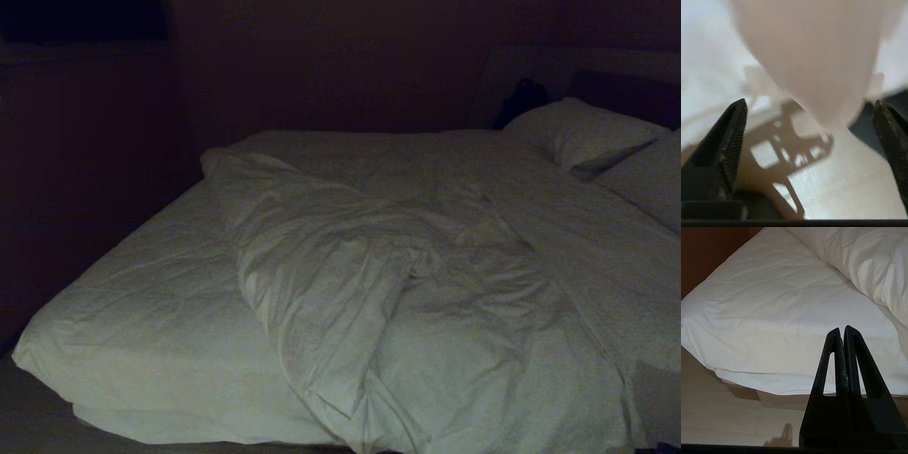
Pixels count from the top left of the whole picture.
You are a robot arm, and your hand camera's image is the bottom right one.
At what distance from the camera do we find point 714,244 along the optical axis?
189.2 centimetres

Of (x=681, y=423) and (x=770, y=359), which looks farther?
(x=681, y=423)

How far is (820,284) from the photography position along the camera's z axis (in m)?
0.64

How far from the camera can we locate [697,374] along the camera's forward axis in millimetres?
1164

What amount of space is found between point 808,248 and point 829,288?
0.33m

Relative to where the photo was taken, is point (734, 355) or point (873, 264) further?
point (734, 355)

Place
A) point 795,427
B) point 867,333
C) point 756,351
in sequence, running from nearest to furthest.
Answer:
point 867,333 < point 756,351 < point 795,427

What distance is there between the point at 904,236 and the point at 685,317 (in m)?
0.69

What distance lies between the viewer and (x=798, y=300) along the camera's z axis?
0.59 metres

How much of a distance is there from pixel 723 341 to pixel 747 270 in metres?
0.27

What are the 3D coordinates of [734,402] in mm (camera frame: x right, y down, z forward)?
(-274, 290, 1015)

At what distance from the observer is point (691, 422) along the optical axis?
986mm

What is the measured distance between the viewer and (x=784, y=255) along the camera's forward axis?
83.1cm

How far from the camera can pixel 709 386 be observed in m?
1.10

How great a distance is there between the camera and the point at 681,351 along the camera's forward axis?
1295mm

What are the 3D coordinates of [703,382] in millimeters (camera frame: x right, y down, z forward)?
(-456, 213, 1123)

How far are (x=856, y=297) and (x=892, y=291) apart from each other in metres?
0.12

